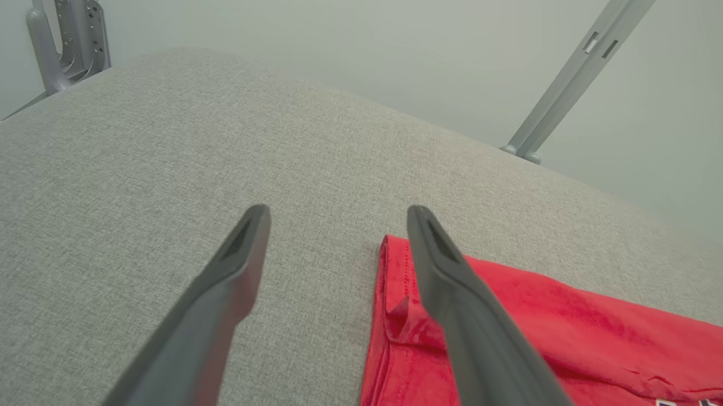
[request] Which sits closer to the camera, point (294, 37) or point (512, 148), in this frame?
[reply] point (294, 37)
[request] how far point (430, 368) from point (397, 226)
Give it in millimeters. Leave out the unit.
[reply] 106
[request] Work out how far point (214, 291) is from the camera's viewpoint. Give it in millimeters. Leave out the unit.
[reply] 75
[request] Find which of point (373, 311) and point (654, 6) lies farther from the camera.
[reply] point (654, 6)
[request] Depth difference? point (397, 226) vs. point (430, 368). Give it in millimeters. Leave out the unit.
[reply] 75
